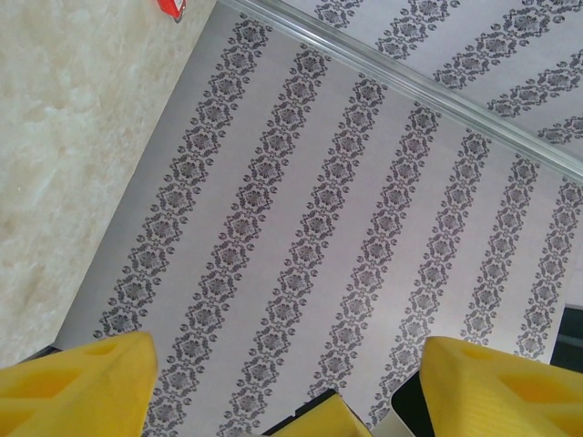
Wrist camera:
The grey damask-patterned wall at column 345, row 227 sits 71.7 centimeters from the camera.
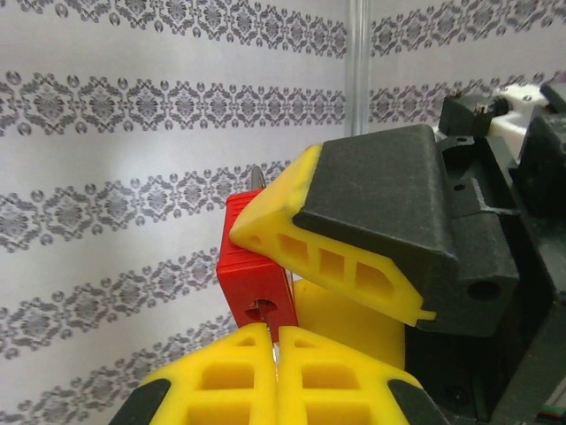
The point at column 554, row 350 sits 6.7 centimeters from the camera.
